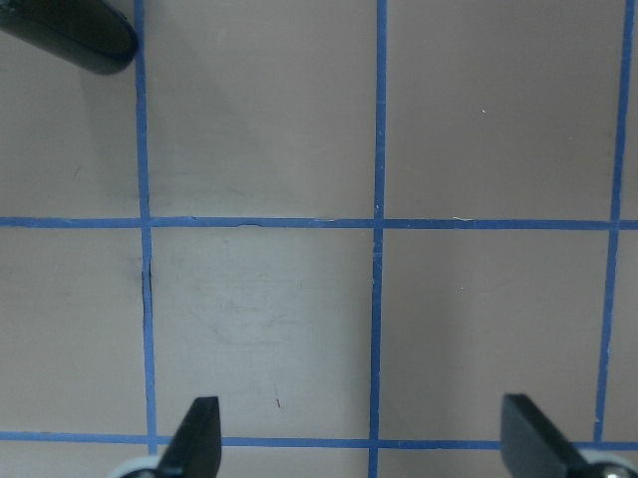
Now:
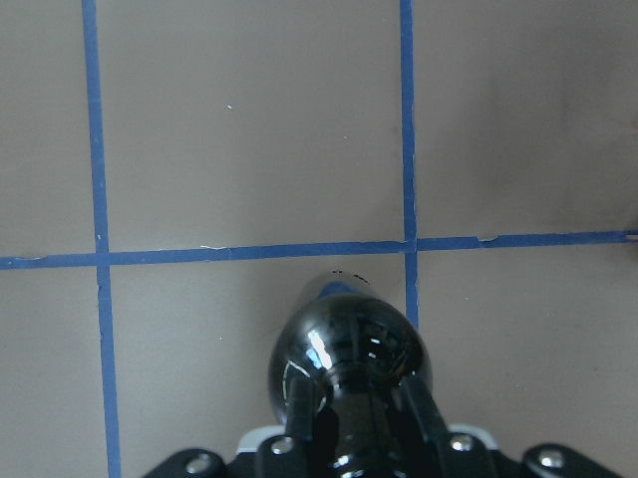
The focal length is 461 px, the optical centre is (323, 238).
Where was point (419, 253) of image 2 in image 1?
[620, 231]
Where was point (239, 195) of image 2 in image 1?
[485, 180]
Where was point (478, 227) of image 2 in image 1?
out of view
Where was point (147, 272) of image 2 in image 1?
[410, 235]
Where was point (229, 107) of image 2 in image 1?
[483, 111]
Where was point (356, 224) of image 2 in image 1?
[573, 206]
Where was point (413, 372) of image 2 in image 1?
moved
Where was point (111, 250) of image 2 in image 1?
[385, 217]
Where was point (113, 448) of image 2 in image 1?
[374, 366]
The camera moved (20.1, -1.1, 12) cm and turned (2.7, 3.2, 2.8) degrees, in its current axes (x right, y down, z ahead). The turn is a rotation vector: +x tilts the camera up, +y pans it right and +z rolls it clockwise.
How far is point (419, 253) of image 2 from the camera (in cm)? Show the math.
Match in image 1: (620, 231)
Lens distortion: small
Without the rotation = (620, 231) rotated by (-2.7, -3.2, -2.8) degrees = (585, 239)
Parallax in x = 585 − 419 = 166 px
Pixels from centre = 585 − 323 = 262 px
Depth = (focal length × move right − pixels from centre × move ahead) ÷ parallax = (461 × 20.1 − 262 × 12) ÷ 166 = (9266.1 − 3144) ÷ 166 = 6122.1 ÷ 166 = 36.9 cm
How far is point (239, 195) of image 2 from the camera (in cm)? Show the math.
Match in image 1: (485, 180)
Lens distortion: small
Without the rotation = (485, 180) rotated by (-2.7, -3.2, -2.8) degrees = (453, 196)
Parallax in x = 453 − 239 = 214 px
Pixels from centre = 453 − 323 = 130 px
Depth = (focal length × move right − pixels from centre × move ahead) ÷ parallax = (461 × 20.1 − 130 × 12) ÷ 214 = (9266.1 − 1560) ÷ 214 = 7706.1 ÷ 214 = 36.0 cm
